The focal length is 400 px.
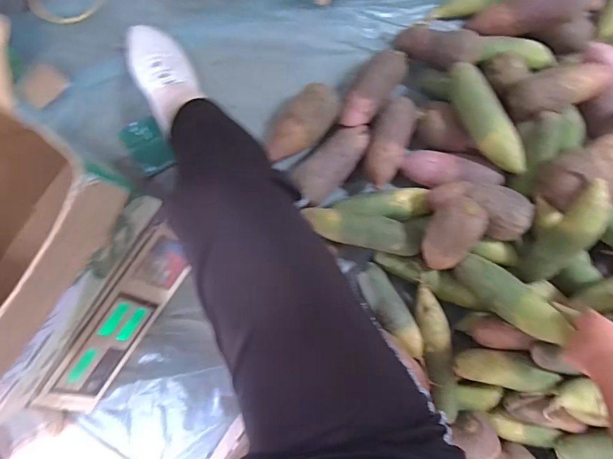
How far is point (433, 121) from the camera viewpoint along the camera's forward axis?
69.2 cm

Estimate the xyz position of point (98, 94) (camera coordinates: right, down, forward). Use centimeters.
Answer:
(-34.9, -22.7, 67.6)

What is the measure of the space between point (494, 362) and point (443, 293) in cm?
13.2

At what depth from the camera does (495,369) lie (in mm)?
625

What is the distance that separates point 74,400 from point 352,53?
2.502 ft

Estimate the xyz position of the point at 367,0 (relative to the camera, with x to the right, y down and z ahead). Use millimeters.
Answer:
(111, -418, 734)

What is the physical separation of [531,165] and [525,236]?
120mm

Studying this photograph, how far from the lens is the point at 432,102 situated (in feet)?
2.324

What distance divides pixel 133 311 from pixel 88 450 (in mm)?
247

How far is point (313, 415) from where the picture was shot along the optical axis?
1.198 ft

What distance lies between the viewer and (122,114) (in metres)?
0.693

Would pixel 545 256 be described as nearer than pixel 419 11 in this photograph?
Yes

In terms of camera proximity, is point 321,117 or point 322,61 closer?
point 321,117

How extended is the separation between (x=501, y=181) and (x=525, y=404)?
362mm

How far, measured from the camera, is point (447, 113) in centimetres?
68.7

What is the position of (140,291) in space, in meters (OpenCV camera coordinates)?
(-0.263, 0.099, 0.638)

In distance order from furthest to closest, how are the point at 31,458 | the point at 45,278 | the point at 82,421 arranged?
the point at 82,421 > the point at 31,458 > the point at 45,278

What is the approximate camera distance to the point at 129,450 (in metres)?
0.680

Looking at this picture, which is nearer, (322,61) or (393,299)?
(393,299)

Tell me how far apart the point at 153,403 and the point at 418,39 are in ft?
2.506

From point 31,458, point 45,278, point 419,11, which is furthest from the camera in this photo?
point 419,11

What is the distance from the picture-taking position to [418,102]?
71.5cm

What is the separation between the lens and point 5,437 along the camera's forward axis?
0.558 m
